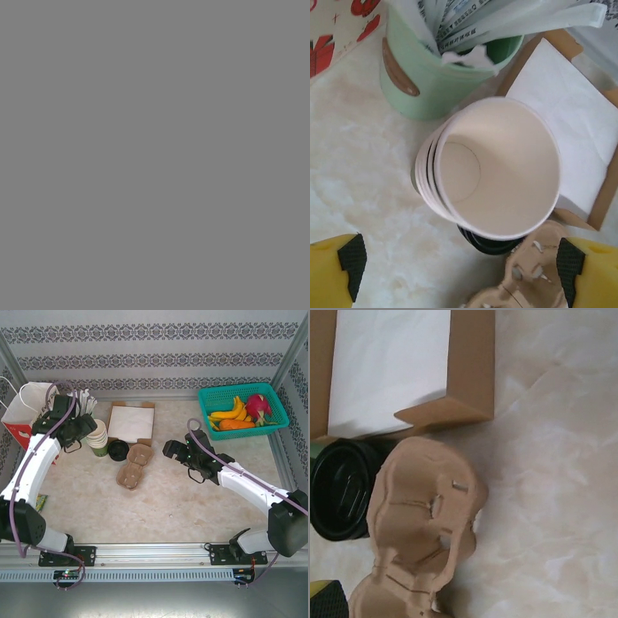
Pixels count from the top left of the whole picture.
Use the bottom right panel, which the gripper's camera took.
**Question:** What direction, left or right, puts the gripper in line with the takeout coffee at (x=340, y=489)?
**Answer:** That's left.

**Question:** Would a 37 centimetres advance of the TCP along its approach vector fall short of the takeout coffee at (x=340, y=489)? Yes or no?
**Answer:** no

